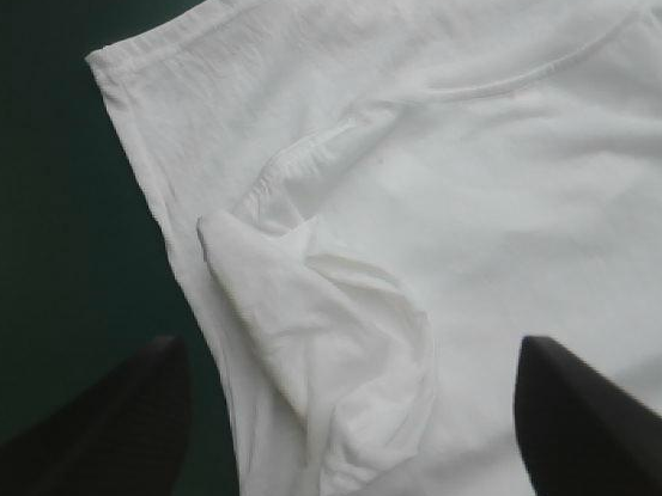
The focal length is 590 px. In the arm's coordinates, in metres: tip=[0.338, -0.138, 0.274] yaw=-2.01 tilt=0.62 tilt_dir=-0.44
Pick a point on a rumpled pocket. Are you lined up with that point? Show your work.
Rumpled pocket: pixel (334, 361)
Going straight down, the gripper lands at: (358, 378)
Gap right in the image ≈ -0.010 m
Gap up in the image ≈ 0.007 m
Image right, in the arm's axes = (cos(yaw), sin(yaw)) = (cos(-2.01), sin(-2.01)) = (-0.425, -0.905)
Image up, in the arm's axes = (-sin(yaw), cos(yaw)) = (0.905, -0.425)
Move = gap right × image right + gap up × image up = -0.010 × (-0.425, -0.905) + 0.007 × (0.905, -0.425) = (0.011, 0.006) m
Target = tip + move = (0.338, -0.138) + (0.011, 0.006) = (0.349, -0.132) m
Length of the move = √(0.011² + 0.006²) = 0.013 m
Lined up (within 0.02 m)? 0.013 < 0.02, so yes
